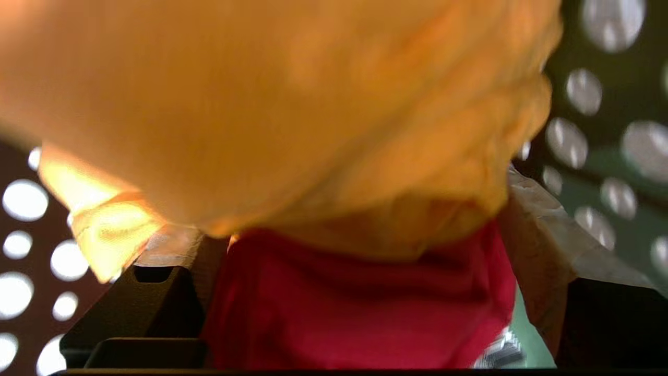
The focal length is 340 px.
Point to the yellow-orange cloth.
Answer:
(293,115)

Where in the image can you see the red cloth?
[360, 303]

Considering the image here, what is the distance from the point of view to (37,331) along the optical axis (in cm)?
16.9

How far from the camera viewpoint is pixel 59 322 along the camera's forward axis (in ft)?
0.571
